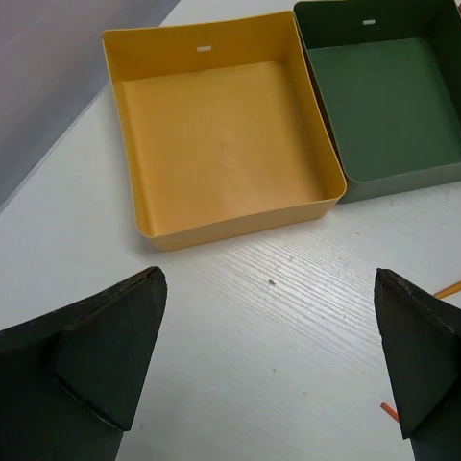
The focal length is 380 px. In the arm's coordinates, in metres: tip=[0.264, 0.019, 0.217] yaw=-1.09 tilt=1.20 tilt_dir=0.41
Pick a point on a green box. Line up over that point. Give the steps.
Green box: pixel (409, 106)
Spot straight below the gripper: (238, 320)
Offset right in the picture ~ 0.186 m
Offset up in the picture ~ 0.245 m
Picture right, in the arm's axes = (cos(yaw), sin(yaw)) = (cos(-1.09), sin(-1.09)) = (0.462, -0.887)
Picture up, in the arm's axes = (-sin(yaw), cos(yaw)) = (0.887, 0.462)
Move = offset right * picture right + offset up * picture up = 0.186 * (0.462, -0.887) + 0.245 * (0.887, 0.462) = (0.303, -0.052) m
Goal = tip + move = (0.264, 0.019) + (0.303, -0.052) = (0.567, -0.033) m
Length of the move = sqrt(0.303**2 + (-0.052)**2) = 0.307 m
Lined up before moving (within 0.02 m)? 0.307 >= 0.02, so no
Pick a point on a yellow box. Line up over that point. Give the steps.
Yellow box: pixel (232, 157)
Spot straight below the gripper: (238, 320)
Offset right in the picture ~ -0.013 m
Offset up in the picture ~ 0.163 m
Picture right, in the arm's axes = (cos(yaw), sin(yaw)) = (cos(-1.09), sin(-1.09)) = (0.462, -0.887)
Picture up, in the arm's axes = (-sin(yaw), cos(yaw)) = (0.887, 0.462)
Move = offset right * picture right + offset up * picture up = -0.013 * (0.462, -0.887) + 0.163 * (0.887, 0.462) = (0.139, 0.087) m
Goal = tip + move = (0.264, 0.019) + (0.139, 0.087) = (0.403, 0.106) m
Length of the move = sqrt(0.139**2 + 0.087**2) = 0.164 m
Lined up before moving (within 0.02 m)? 0.164 >= 0.02, so no
